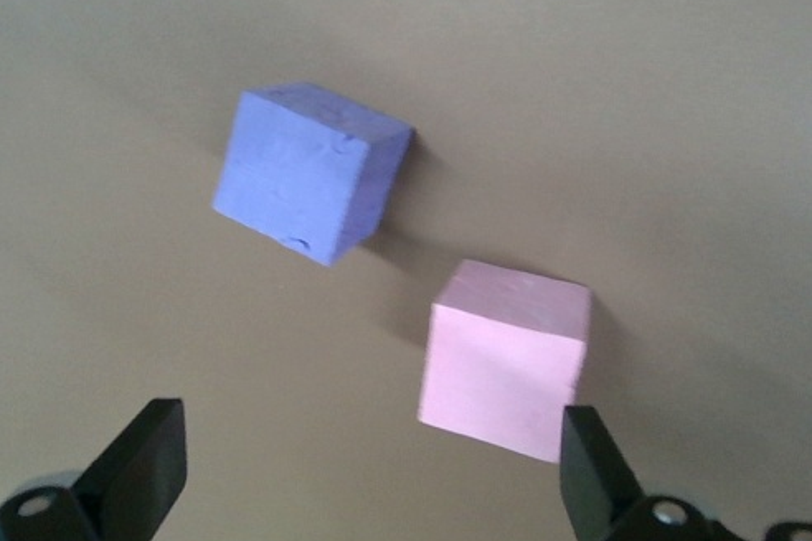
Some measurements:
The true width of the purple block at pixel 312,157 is 78 mm.
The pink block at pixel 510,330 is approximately 63 mm in width.
